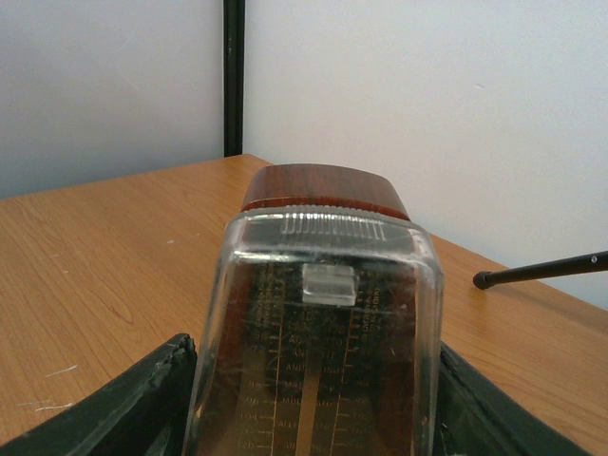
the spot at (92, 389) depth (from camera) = 0.25 meters
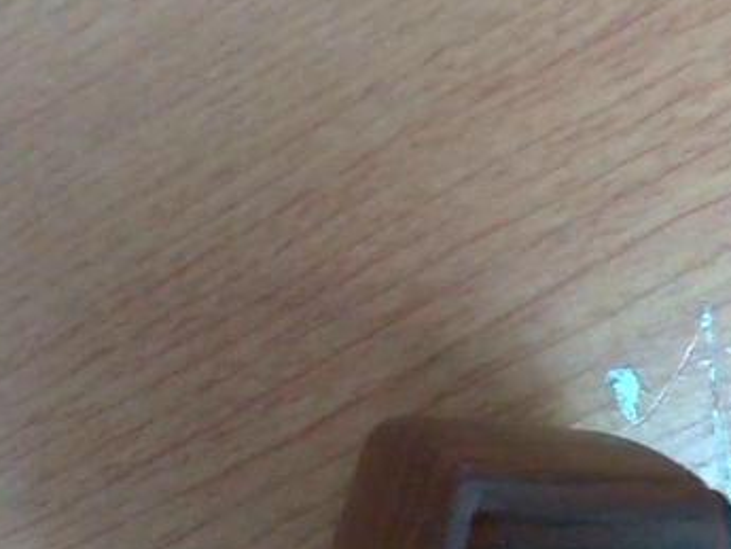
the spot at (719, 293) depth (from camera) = 0.11 meters
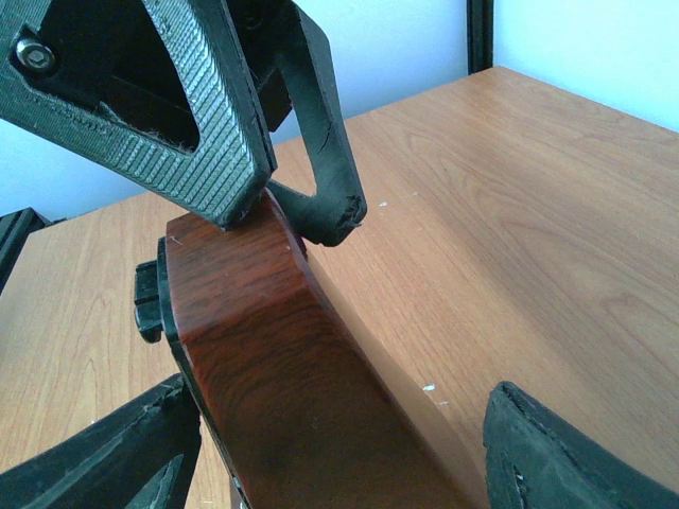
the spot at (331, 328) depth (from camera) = 0.08 meters
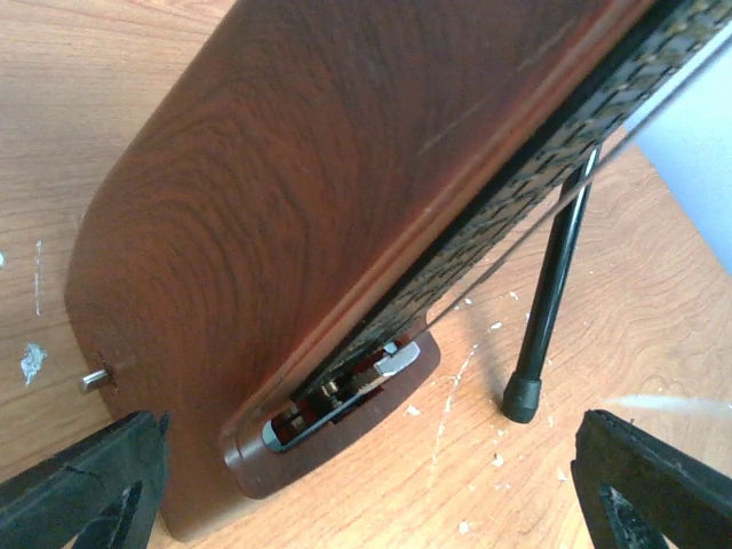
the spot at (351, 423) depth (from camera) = 0.12 meters
